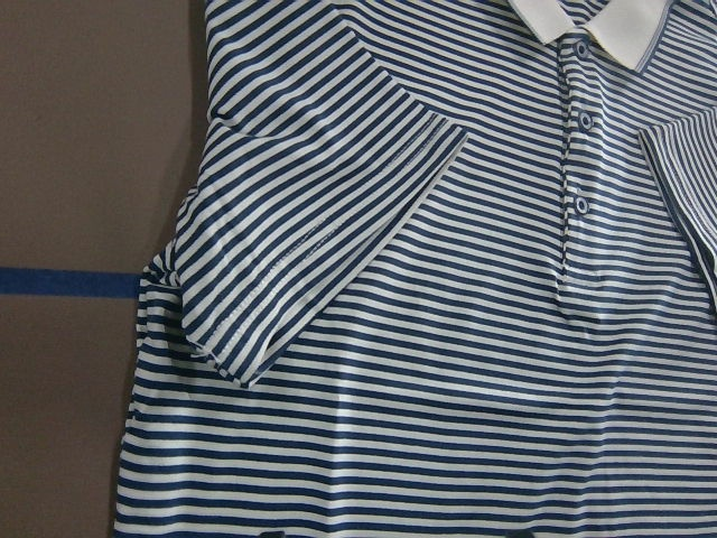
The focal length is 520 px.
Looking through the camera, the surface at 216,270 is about 8 in away.
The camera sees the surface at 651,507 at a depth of 11 in.
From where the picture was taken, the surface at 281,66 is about 10 in away.
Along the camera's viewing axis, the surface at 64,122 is 8 in out.
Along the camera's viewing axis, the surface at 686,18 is 15 in out.
